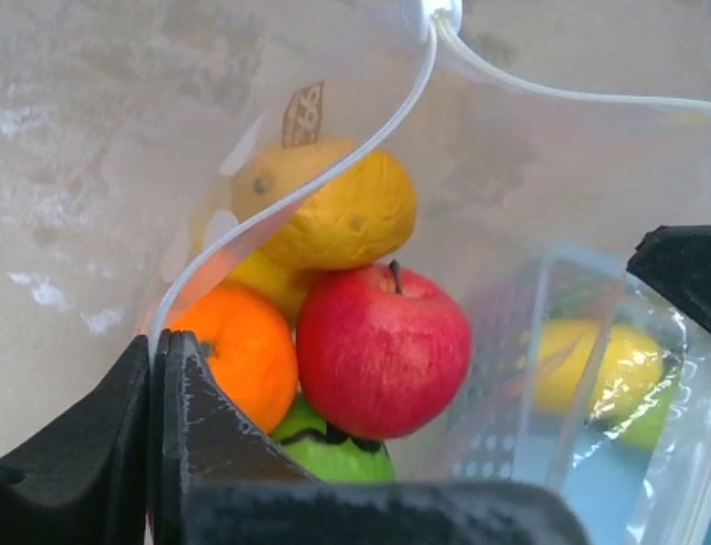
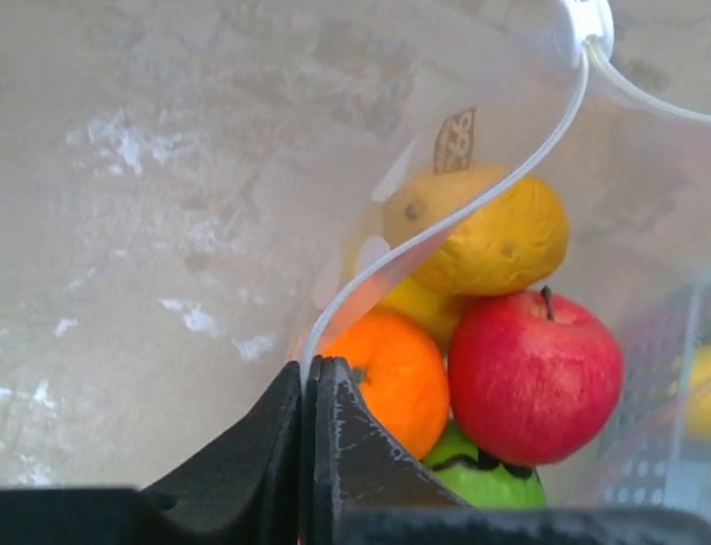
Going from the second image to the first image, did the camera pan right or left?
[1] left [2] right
2
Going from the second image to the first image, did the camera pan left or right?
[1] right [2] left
1
